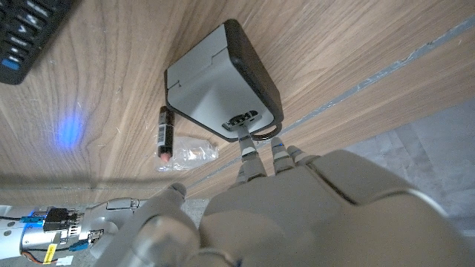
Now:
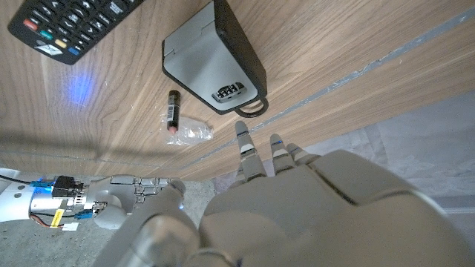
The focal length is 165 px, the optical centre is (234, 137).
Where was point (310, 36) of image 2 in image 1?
[343, 16]
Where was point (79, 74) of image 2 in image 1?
[41, 97]
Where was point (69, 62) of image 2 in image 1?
[11, 81]
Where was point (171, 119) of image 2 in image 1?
[162, 143]
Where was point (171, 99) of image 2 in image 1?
[161, 118]
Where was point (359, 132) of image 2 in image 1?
[389, 135]
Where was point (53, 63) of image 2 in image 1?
[2, 85]
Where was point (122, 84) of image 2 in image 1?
[100, 105]
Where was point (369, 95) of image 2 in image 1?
[408, 90]
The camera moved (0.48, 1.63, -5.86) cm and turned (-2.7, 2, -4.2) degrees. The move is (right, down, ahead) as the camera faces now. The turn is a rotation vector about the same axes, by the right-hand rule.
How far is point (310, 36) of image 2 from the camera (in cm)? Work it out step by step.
Match in image 1: (343, 16)
Lens distortion: small, but non-square pixels can throw off triangulation
Depth ≈ 20.2 cm
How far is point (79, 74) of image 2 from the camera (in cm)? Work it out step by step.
Match in image 1: (41, 97)
Lens distortion: small
Without the rotation = (41, 97) rotated by (2.7, -2, 4.2) degrees = (28, 72)
Disparity in x = 28 − 79 = -51 px
Pixels from centre = 28 − 234 = -206 px
Depth = (focal length × move right − pixels from centre × move ahead) / disparity = (165 × 0.48 − (-206) × (-5.86)) / (-51) = (79.2 − 1207.16) / (-51) = -1127.96 / (-51) = 22.1 cm
